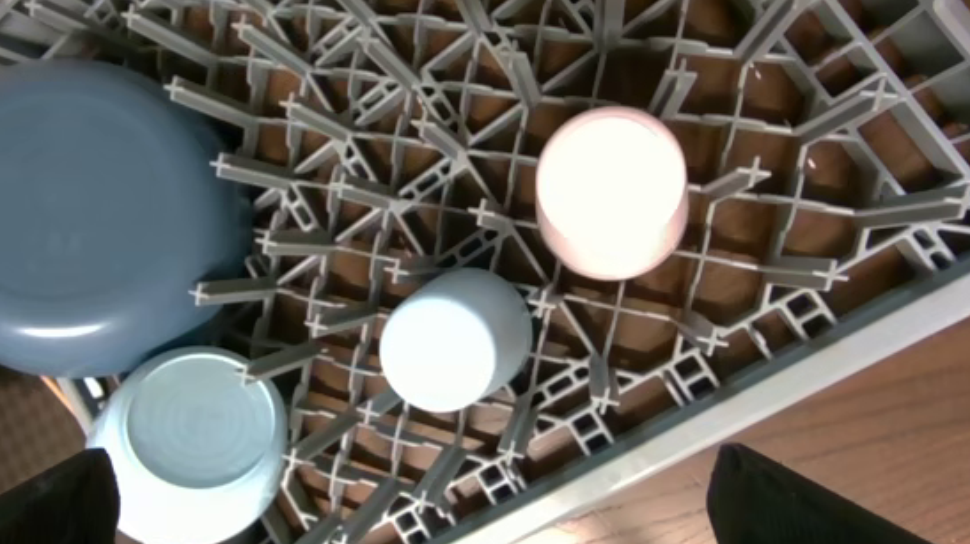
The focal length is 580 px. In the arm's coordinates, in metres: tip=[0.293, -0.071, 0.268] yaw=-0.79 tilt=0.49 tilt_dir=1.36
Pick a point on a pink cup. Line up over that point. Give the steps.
Pink cup: pixel (612, 199)
Where the gripper would land: (540, 333)
Gap right in the image ~ 0.035 m
Gap up in the image ~ 0.067 m
Image right, in the arm's axes = (cos(yaw), sin(yaw)) = (cos(-0.79), sin(-0.79)) = (0.704, -0.710)
Image up, in the arm's axes = (-sin(yaw), cos(yaw)) = (0.710, 0.704)
Move = gap right * image right + gap up * image up = 0.035 * (0.704, -0.710) + 0.067 * (0.710, 0.704) = (0.072, 0.022) m
New position = tip + move = (0.293, -0.071) + (0.072, 0.022) = (0.365, -0.049) m
Distance to move = sqrt(0.072**2 + 0.022**2) = 0.075 m
Already lined up (within 0.02 m)? 0.075 >= 0.02, so no
